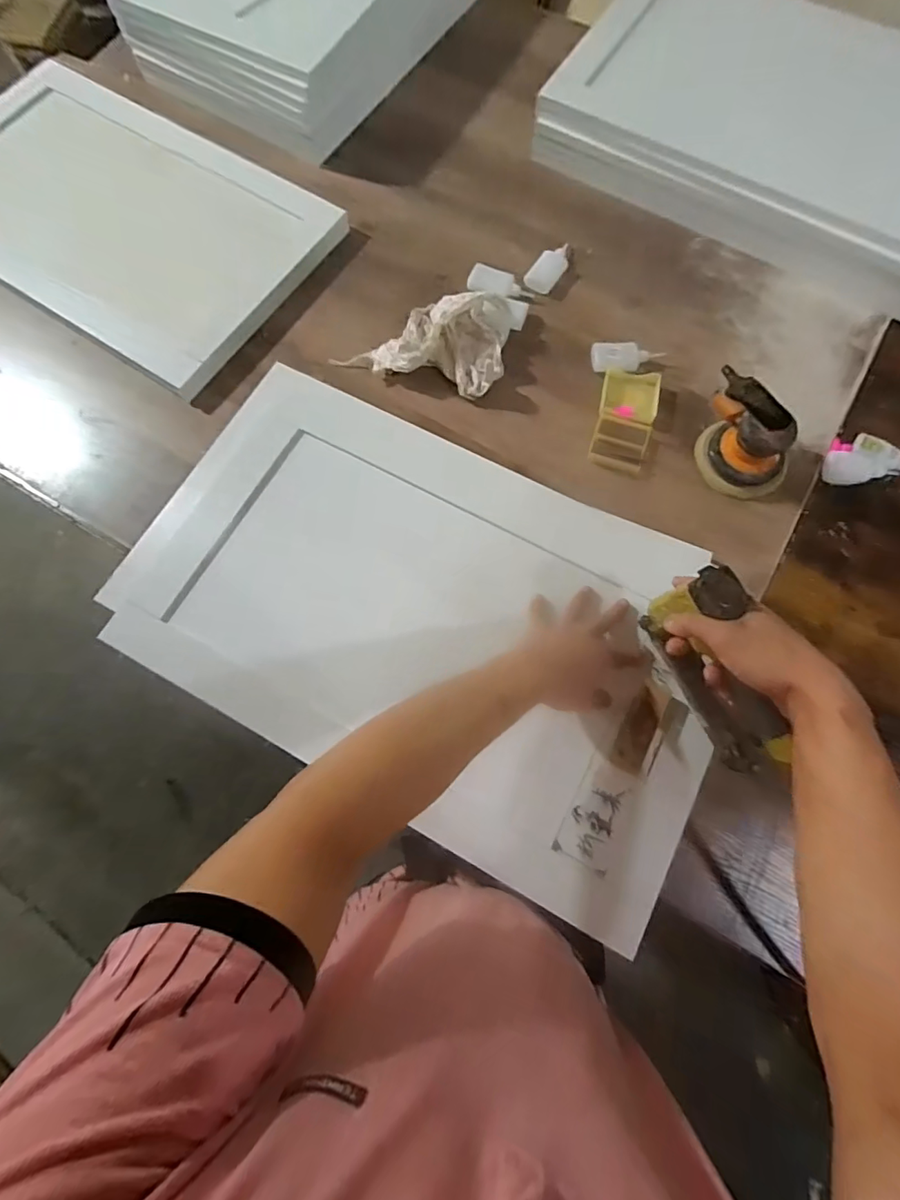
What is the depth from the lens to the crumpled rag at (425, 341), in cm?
74.1
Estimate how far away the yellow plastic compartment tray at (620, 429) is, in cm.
72.1
